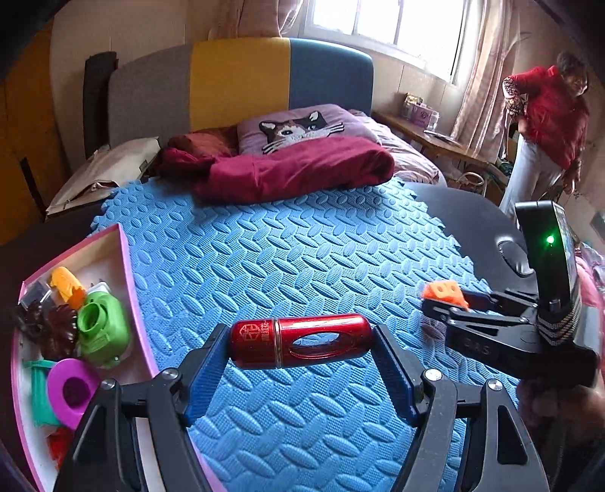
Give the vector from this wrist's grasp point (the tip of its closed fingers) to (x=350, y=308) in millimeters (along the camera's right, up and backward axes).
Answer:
(47, -6, -79)

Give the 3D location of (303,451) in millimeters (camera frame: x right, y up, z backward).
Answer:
(2, -130, -122)

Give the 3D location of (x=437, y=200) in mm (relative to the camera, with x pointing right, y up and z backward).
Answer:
(287, 133, -415)

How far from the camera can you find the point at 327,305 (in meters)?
0.208

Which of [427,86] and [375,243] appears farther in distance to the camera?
[427,86]

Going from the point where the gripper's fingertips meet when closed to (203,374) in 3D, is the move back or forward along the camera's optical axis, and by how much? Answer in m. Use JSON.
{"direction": "back", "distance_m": 0.057}

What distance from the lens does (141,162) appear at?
475 mm

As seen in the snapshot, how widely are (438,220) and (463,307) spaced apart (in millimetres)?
241

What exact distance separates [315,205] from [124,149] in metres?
0.622

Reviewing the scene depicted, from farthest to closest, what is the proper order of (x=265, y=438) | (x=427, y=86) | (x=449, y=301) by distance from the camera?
(x=427, y=86), (x=449, y=301), (x=265, y=438)

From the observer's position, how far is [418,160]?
1.751 feet

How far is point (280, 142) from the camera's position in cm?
59.1

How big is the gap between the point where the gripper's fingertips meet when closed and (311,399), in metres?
0.068

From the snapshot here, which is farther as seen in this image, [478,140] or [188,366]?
[478,140]

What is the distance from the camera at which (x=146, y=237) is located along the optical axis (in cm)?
24.0

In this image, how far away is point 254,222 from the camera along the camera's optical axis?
10.78 inches

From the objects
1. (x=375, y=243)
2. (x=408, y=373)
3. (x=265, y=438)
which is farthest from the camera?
(x=375, y=243)

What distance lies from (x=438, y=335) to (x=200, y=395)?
0.218m

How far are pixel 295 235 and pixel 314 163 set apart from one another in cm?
12.2

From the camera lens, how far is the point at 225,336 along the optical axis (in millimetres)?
101

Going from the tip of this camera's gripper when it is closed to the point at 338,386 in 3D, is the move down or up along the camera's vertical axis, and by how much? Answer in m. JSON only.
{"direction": "down", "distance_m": 0.059}

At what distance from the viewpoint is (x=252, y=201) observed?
11.64 inches

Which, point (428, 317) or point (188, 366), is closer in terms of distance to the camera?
point (188, 366)

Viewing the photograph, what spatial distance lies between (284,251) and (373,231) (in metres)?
0.124

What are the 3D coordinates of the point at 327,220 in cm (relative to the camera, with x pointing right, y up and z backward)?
(3.4, 5.5, -29.3)

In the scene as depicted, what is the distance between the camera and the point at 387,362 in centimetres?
8.5

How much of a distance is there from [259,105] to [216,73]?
0.218m
